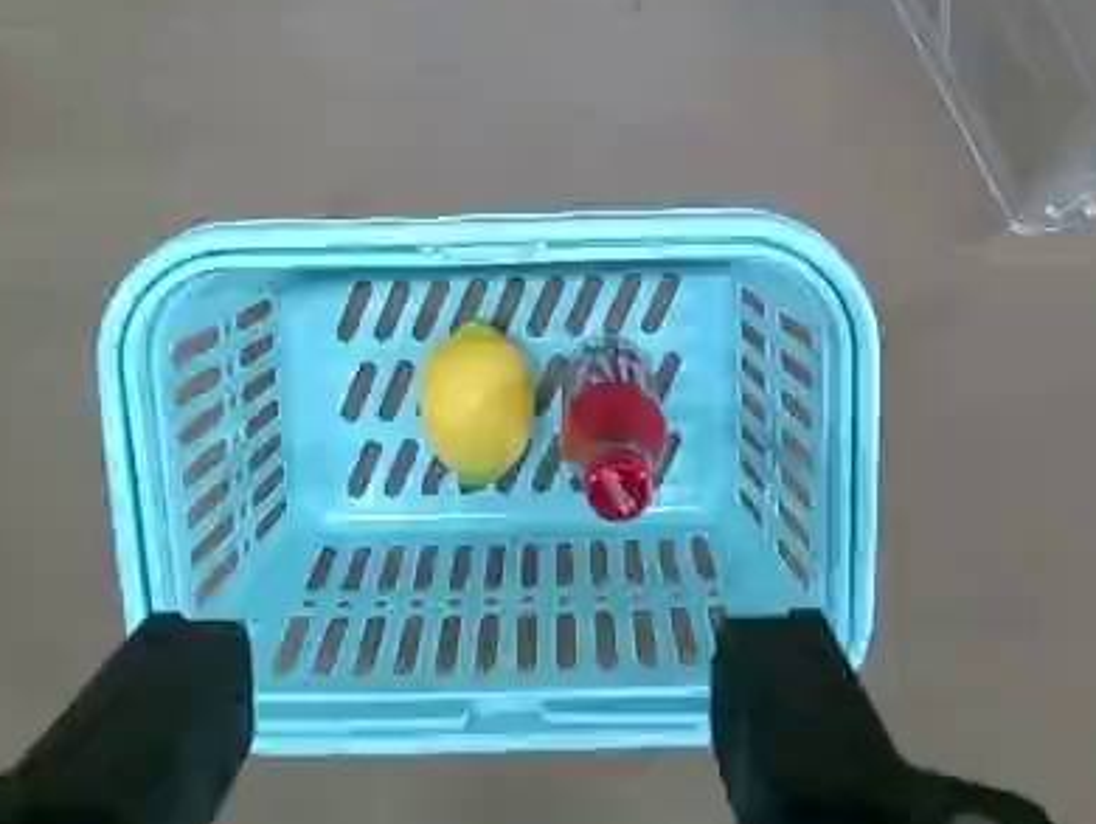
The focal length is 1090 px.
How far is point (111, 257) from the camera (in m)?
0.62
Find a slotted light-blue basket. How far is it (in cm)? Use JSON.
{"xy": [490, 718], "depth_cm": 48.2}
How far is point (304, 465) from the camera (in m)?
0.64
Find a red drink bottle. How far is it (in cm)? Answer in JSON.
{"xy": [614, 428], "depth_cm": 48.7}
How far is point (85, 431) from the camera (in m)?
0.64
